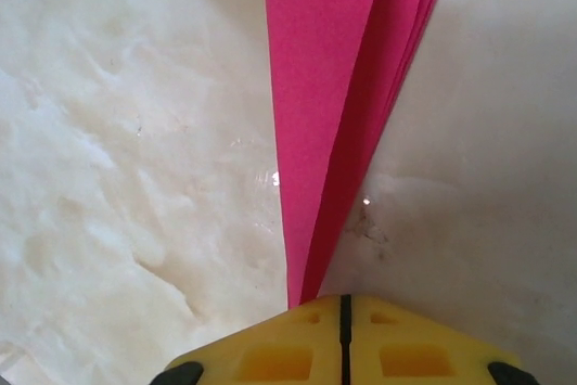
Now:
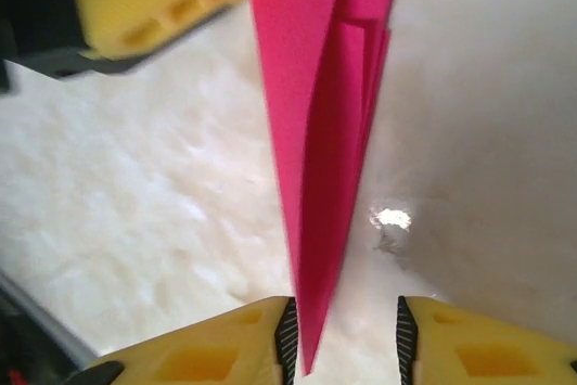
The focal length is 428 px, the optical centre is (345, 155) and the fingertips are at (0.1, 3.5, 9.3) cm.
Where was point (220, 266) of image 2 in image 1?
[128, 227]
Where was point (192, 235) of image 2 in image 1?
[91, 185]
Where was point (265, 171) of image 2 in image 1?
[211, 118]
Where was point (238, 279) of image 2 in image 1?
[152, 246]
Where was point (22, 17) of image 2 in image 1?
out of view
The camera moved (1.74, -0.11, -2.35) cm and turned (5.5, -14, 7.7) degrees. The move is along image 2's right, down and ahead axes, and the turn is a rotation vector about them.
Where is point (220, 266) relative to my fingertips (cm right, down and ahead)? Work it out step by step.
Match in image 1: (128, 227)
Lens distortion: small
Without the rotation = (128, 227) rotated by (-5.5, 14, -7.7) degrees = (257, 282)
Parallax in x = 257 - 220 = 37 px
Pixels from centre = 257 - 345 = -88 px
Depth = (focal length × move right - pixels from centre × move ahead) / parallax = (428 × 1.74 - (-88) × (-2.35)) / 37 = (744.72 - 206.8) / 37 = 537.92 / 37 = 14.5 cm
Right of the camera = (x - centre x) × depth / focal length = (220 - 345) × 14.5 / 428 = -4.2 cm
Down from the camera = (y - centre y) × depth / focal length = (266 - 155) × 14.5 / 428 = 3.8 cm
Offset = (right, down, depth) - fingertips = (-4.2, 3.8, 14.5) - (0.1, 3.5, 9.3) = (-4.3, 0.3, 5.2) cm
Would closing now pinch that exact spot? no
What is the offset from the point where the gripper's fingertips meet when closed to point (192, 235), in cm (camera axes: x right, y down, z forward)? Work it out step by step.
Match in image 1: (91, 185)
Lens distortion: small
Without the rotation = (91, 185) rotated by (-5.5, 14, -7.7) degrees = (222, 246)
Parallax in x = 222 - 192 = 30 px
Pixels from centre = 222 - 345 = -123 px
Depth = (focal length × move right - pixels from centre × move ahead) / parallax = (428 × 1.74 - (-123) × (-2.35)) / 30 = (744.72 - 289.05) / 30 = 455.67 / 30 = 15.2 cm
Right of the camera = (x - centre x) × depth / focal length = (192 - 345) × 15.2 / 428 = -5.4 cm
Down from the camera = (y - centre y) × depth / focal length = (235 - 155) × 15.2 / 428 = 2.8 cm
Offset = (right, down, depth) - fingertips = (-5.4, 2.8, 15.2) - (0.1, 3.5, 9.3) = (-5.5, -0.7, 5.9) cm
Would closing now pinch that exact spot? no
